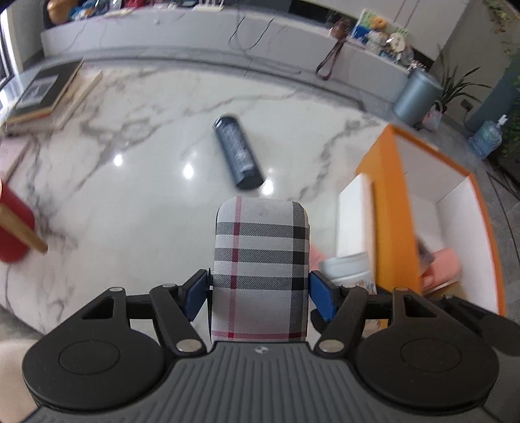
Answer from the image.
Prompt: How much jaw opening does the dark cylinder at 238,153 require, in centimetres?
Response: 3.8 cm

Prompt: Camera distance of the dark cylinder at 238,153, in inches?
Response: 12.6 in

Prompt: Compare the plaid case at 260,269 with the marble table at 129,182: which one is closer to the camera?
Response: The plaid case

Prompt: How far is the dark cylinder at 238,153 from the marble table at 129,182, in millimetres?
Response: 157 mm

